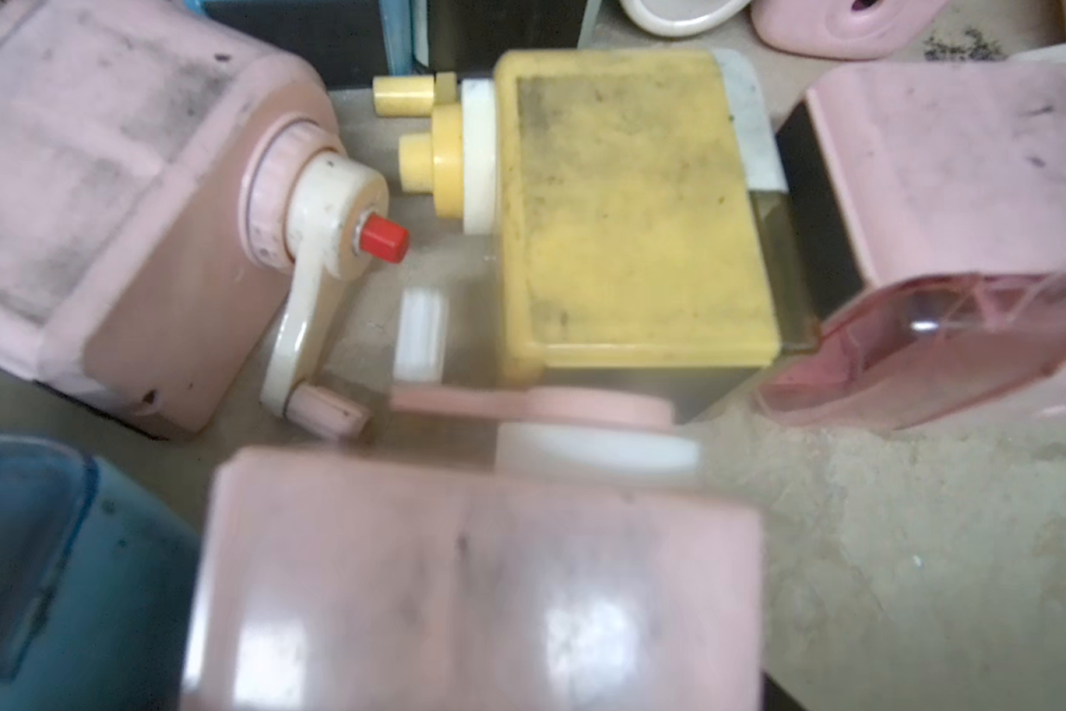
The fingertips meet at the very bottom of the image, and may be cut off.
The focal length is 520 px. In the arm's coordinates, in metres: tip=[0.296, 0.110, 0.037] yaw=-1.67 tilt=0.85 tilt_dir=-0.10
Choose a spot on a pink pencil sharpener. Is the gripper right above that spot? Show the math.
Pink pencil sharpener: pixel (120, 189)
Where the gripper would land: (469, 662)
Offset right in the image ≈ -0.064 m
Offset up in the image ≈ 0.075 m
Image right, in the arm's axes = (cos(yaw), sin(yaw)) = (cos(-1.67), sin(-1.67)) = (-0.099, -0.995)
Image up, in the arm's axes = (-sin(yaw), cos(yaw)) = (0.995, -0.099)
Move = offset right · image right + offset up · image up = -0.064 · (-0.099, -0.995) + 0.075 · (0.995, -0.099) = (0.081, 0.056) m
Target = tip + move = (0.296, 0.110) + (0.081, 0.056) = (0.377, 0.166) m
Distance to move = √(0.081² + 0.056²) = 0.098 m
Lined up (within 0.02 m)? 0.098 ≥ 0.02, so no
